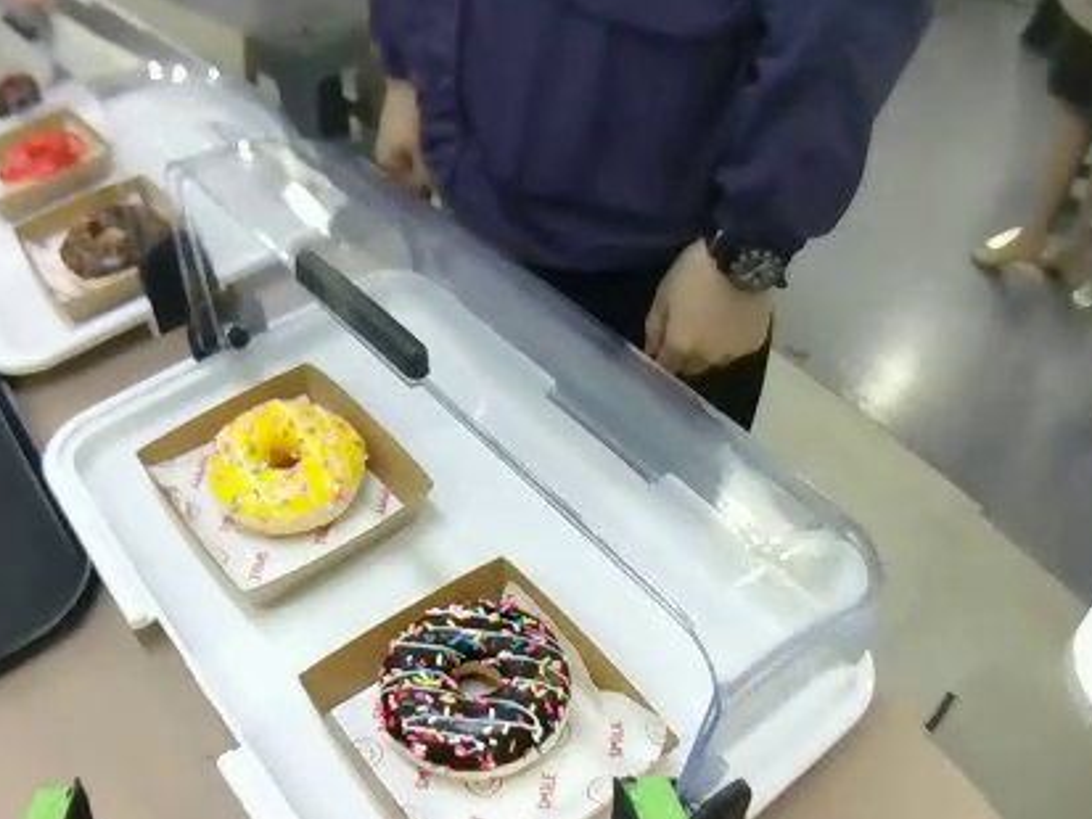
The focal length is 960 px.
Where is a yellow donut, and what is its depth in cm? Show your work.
Location: (286, 466)
Opposite edges: (220, 501), (355, 434)
Apparent span = sqrt((355 - 220)**2 + (501 - 434)**2) = 151 px
Real span ~ 8.9 cm
Depth = focal length * real span / apparent span = 960 * 8.9 / 151 = 56.6 cm
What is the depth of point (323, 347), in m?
0.675
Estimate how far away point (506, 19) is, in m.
0.638
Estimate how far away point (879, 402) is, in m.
1.771
